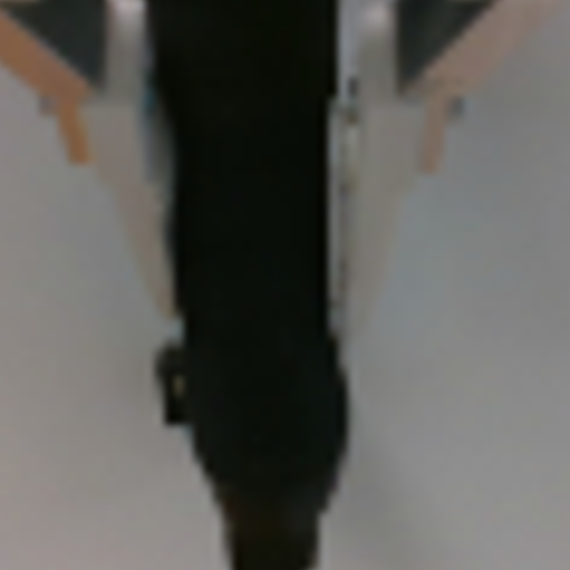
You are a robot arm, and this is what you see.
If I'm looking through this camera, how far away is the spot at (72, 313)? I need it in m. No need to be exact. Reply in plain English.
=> Depth: 0.33 m.
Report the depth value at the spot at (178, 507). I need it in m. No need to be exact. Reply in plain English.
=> Depth: 0.34 m.
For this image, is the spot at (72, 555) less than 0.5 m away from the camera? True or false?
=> true
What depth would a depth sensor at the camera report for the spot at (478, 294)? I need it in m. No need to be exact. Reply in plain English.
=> Depth: 0.33 m.
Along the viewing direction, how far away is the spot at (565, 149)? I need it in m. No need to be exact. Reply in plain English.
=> 0.32 m or so.
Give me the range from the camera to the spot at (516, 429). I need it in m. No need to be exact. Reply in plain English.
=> It's about 0.34 m away.
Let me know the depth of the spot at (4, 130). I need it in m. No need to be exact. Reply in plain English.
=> Close to 0.31 m.
